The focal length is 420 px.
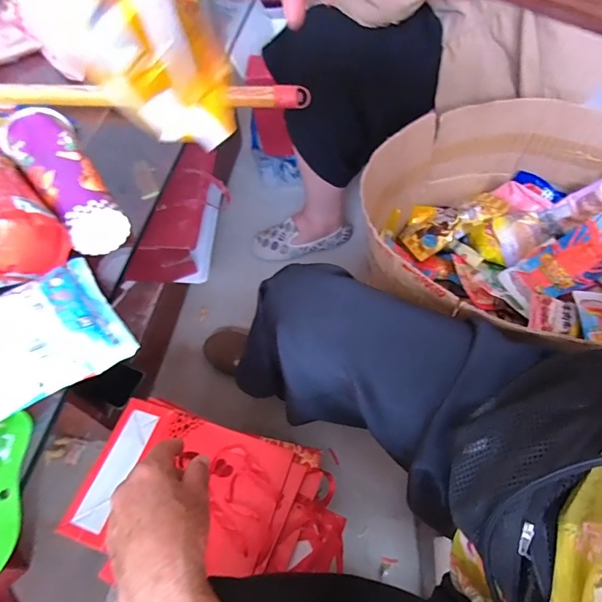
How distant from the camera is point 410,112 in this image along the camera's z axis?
73.5 centimetres

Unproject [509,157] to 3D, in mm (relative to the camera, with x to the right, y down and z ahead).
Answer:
(376, -258, 745)

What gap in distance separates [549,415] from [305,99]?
0.479m

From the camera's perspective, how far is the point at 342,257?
3.519ft

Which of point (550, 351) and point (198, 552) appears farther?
point (550, 351)

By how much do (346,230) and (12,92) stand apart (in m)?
0.690

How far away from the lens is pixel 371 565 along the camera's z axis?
67.3 centimetres

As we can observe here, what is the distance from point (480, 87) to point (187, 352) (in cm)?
75.0

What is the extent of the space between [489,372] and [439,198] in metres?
0.550

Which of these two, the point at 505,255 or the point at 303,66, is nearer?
the point at 303,66

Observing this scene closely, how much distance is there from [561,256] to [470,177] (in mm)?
226

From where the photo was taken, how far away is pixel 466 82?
27.08 inches

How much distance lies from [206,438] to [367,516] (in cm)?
34.2

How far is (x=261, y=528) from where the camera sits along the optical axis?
51.8 centimetres

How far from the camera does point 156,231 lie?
79.3cm

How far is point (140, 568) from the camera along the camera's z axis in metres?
0.249

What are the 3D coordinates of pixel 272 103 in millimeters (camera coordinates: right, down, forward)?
(-37, -262, 567)

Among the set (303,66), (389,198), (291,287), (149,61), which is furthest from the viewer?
(389,198)

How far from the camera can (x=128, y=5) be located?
226mm

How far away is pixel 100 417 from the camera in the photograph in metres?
0.694

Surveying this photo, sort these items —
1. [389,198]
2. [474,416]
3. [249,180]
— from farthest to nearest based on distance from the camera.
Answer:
[249,180] > [389,198] > [474,416]

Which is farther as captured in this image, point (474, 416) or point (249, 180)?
point (249, 180)

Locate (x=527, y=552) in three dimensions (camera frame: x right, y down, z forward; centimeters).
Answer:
(15.2, 16.9, 26.6)
